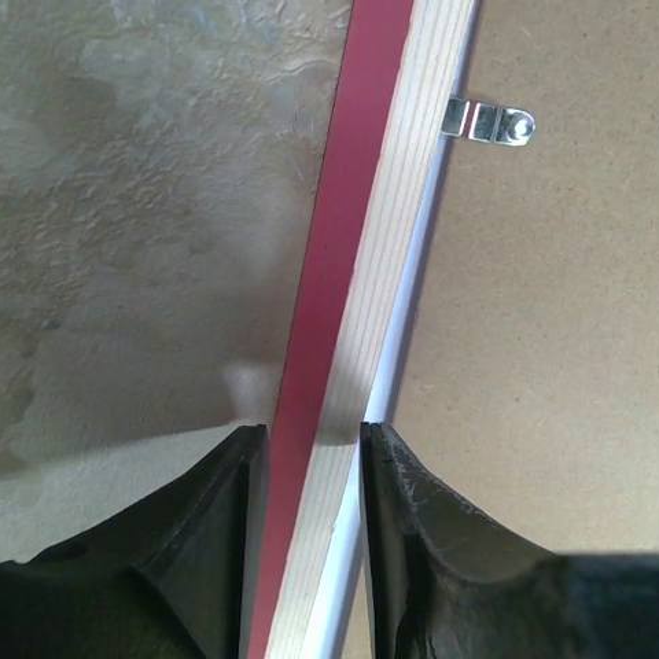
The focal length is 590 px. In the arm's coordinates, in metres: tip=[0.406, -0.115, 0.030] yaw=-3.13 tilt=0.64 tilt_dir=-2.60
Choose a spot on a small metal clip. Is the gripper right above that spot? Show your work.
Small metal clip: at (501, 124)
Going straight down, the gripper lands at: (301, 419)
Error right in the picture: about 0.059 m
Error up in the picture: about 0.068 m
Picture right, in the arm's axes = (cos(yaw), sin(yaw)) = (cos(-3.13), sin(-3.13)) = (-1.000, -0.012)
Picture up, in the arm's axes = (-sin(yaw), cos(yaw)) = (0.012, -1.000)
Move = error right * picture right + error up * picture up = 0.059 * (-1.000, -0.012) + 0.068 * (0.012, -1.000) = (-0.058, -0.069) m
New position = tip + move = (0.406, -0.115) + (-0.058, -0.069) = (0.348, -0.184) m
Distance to move = sqrt((-0.058)^2 + (-0.069)^2) = 0.090 m
Lined up (within 0.02 m)? 0.090 >= 0.02, so no
